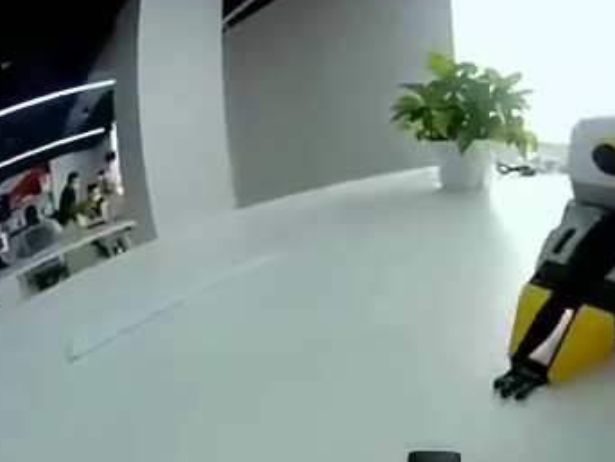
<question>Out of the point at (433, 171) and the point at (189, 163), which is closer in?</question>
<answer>From the camera's viewpoint, the closer of the point at (433, 171) and the point at (189, 163) is the point at (433, 171).</answer>
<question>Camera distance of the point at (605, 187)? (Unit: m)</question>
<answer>The point at (605, 187) is at a depth of 0.188 m.</answer>
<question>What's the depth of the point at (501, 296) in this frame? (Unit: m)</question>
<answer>From the lens, the point at (501, 296) is about 0.272 m away.</answer>
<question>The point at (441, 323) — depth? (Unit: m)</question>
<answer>In this image, the depth of the point at (441, 323) is roughly 0.250 m.</answer>
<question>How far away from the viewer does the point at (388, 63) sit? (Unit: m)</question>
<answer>The range from the camera to the point at (388, 63) is 2.320 m.</answer>
